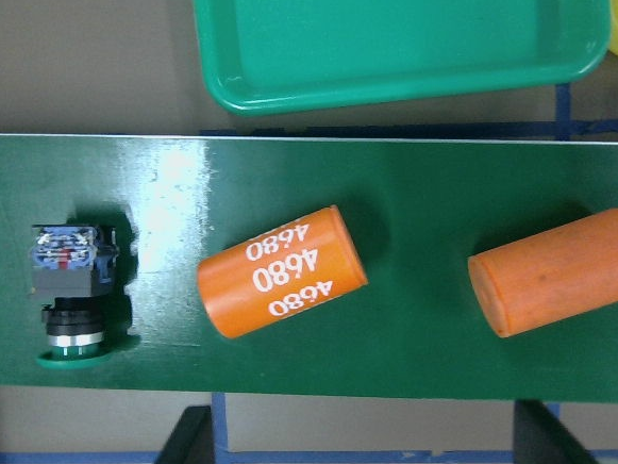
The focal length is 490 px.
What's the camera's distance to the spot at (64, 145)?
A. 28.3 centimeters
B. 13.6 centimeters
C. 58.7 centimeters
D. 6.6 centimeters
A.
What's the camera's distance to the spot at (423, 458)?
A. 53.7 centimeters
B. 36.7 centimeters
B.
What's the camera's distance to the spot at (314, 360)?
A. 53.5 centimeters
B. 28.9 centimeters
B.
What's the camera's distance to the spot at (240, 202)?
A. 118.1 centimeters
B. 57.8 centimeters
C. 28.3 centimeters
C.
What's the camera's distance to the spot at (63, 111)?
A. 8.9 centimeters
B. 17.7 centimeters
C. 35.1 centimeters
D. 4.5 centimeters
C.
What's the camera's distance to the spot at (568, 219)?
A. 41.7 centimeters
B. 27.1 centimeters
B.
